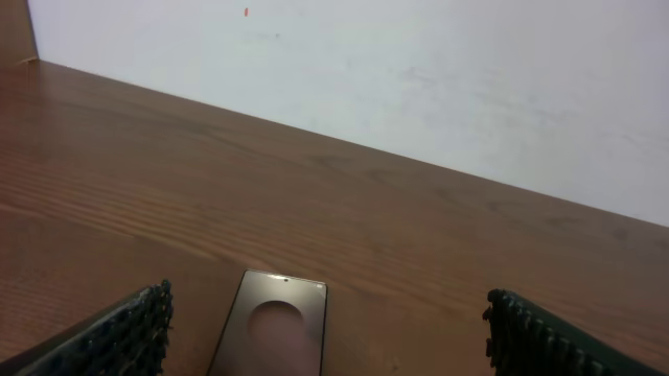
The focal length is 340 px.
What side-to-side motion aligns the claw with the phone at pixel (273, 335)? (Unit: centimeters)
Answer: 4.8 left
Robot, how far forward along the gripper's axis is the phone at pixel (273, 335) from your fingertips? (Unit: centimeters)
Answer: 11.4
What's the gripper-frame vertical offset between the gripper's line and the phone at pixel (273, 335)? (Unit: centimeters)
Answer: 14.5 down
